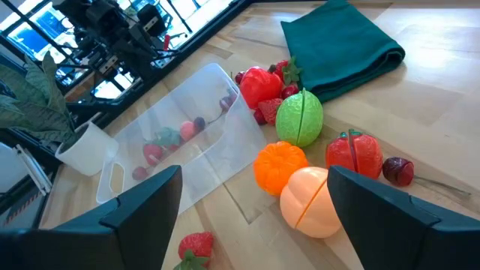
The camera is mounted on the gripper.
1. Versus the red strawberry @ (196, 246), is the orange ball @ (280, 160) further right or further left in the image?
right
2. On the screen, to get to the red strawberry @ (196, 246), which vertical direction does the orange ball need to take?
down
